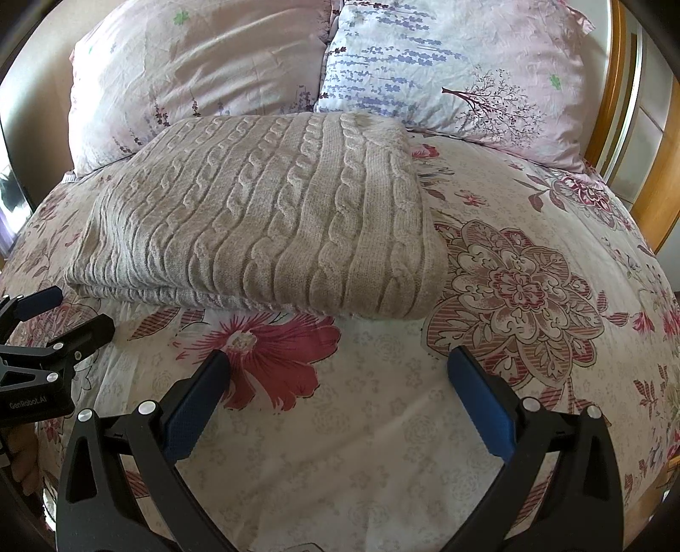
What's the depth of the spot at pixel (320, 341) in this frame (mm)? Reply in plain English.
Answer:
The scene depth at the spot at pixel (320, 341) is 116 millimetres.
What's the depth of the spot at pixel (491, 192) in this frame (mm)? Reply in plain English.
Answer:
The scene depth at the spot at pixel (491, 192) is 201 millimetres.
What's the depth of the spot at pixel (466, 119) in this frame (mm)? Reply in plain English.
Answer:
The scene depth at the spot at pixel (466, 119) is 241 millimetres.
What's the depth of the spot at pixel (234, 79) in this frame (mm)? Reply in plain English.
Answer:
The scene depth at the spot at pixel (234, 79) is 240 millimetres.
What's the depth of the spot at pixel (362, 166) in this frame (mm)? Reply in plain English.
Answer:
The scene depth at the spot at pixel (362, 166) is 131 millimetres.
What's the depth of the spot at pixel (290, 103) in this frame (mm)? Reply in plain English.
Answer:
The scene depth at the spot at pixel (290, 103) is 280 millimetres.
